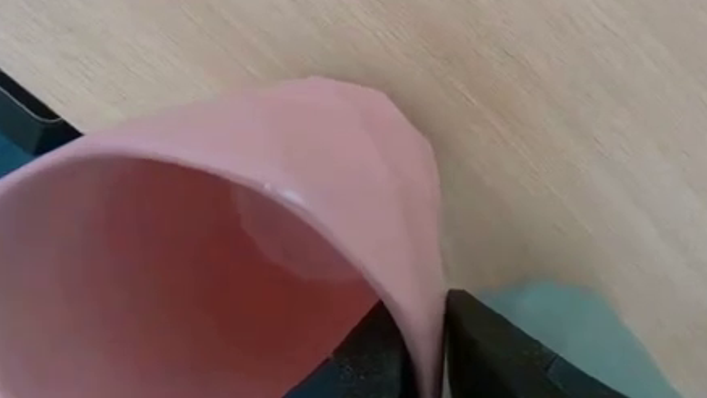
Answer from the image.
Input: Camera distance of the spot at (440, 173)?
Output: ~17.6 centimeters
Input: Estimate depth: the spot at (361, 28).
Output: ~16.6 centimeters
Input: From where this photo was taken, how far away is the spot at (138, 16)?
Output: ~17.8 centimeters
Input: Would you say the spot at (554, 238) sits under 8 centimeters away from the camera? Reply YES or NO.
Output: NO
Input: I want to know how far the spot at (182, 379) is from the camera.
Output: ~13.1 centimeters
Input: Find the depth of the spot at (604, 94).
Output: ~16.0 centimeters
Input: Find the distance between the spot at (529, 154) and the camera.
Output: ~16.9 centimeters
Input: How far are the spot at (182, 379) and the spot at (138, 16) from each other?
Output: ~11.7 centimeters
